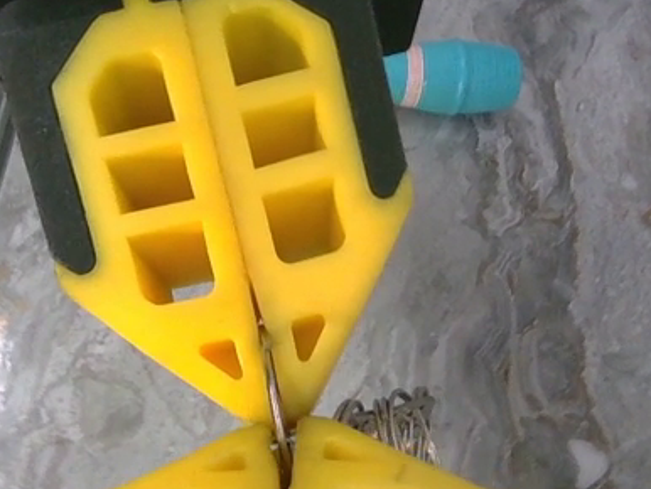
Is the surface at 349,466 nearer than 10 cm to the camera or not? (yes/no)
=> Yes
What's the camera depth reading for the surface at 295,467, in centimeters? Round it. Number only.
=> 8
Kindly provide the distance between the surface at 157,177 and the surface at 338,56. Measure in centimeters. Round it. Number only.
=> 3
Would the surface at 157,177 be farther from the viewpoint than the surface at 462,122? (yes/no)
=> No
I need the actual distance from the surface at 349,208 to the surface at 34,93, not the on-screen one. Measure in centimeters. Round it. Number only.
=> 5
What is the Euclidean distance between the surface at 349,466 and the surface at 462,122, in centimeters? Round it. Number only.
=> 36
